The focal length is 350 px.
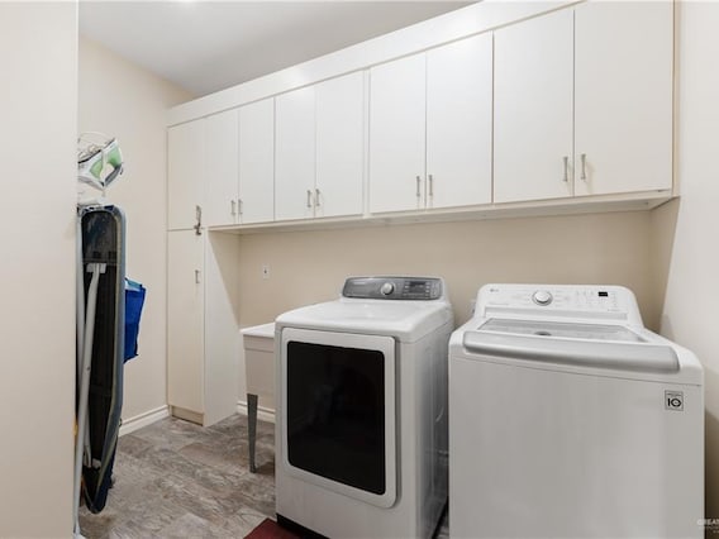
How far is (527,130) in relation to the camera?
5.32 ft

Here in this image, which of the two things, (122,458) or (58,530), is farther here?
(122,458)

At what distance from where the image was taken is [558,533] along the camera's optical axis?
105 centimetres

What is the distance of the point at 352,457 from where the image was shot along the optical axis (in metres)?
1.43

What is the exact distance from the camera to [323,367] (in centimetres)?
148

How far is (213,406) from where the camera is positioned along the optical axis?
2721 millimetres

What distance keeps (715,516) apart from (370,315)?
1.35 meters

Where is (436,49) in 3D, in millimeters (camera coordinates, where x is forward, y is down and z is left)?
(1818, -1159, -406)

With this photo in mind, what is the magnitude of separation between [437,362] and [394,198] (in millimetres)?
919

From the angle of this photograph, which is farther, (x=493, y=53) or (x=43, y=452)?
(x=493, y=53)

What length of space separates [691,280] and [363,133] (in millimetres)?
1659

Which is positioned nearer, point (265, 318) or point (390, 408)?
point (390, 408)

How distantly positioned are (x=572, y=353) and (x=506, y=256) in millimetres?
1064

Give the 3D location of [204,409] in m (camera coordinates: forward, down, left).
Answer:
(2.66, 1.07, 1.18)

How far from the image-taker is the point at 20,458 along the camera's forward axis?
1.19 metres

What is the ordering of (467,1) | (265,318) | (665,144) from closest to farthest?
(665,144), (467,1), (265,318)

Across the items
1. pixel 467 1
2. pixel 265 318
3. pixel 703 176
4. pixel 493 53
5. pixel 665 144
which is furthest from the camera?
pixel 265 318

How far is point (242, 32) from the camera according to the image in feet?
7.43

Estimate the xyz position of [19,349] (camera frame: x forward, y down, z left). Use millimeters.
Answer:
(1186, 272, 1147)

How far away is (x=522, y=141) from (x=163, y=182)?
2.66 meters

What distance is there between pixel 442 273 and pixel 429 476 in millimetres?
1142

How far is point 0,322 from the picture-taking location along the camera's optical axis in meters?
1.14

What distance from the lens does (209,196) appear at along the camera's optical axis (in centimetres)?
265
